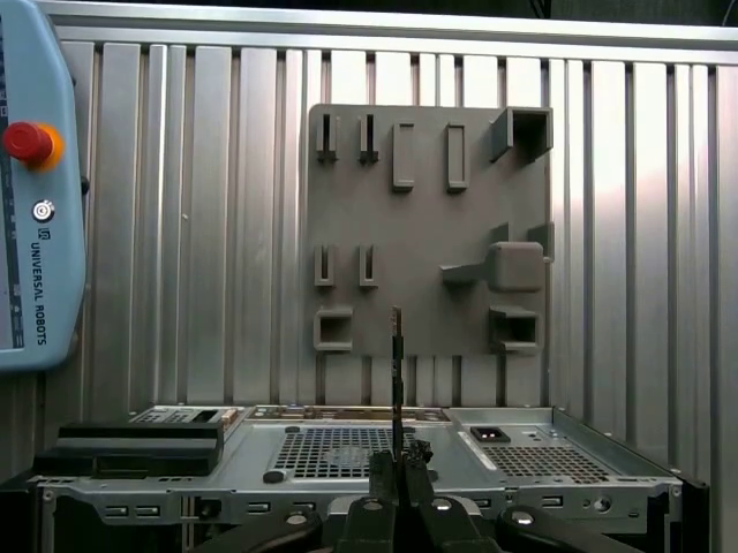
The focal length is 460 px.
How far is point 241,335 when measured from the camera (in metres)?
0.393

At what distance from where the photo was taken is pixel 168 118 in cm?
39.4

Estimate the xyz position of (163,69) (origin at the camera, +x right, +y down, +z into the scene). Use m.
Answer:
(-0.178, -0.186, 0.396)

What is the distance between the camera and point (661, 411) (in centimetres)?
40.5

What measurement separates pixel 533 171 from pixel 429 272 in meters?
0.129

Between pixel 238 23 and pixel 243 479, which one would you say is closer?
pixel 243 479

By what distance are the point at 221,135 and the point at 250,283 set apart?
0.132 m

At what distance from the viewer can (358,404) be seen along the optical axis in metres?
0.395

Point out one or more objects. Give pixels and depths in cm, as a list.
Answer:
- teach pendant (35, 230): 34.8 cm

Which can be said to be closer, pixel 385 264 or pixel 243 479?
pixel 243 479

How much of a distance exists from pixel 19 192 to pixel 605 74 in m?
0.505

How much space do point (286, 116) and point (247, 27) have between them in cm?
8.9

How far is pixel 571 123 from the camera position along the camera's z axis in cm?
41.0

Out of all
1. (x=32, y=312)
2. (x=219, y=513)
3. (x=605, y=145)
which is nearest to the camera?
(x=219, y=513)

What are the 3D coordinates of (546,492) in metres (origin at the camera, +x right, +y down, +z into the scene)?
(0.091, 0.107, 0.231)

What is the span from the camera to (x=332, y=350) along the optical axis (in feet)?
1.167

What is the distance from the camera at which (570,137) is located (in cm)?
41.0

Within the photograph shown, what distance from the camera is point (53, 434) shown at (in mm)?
380
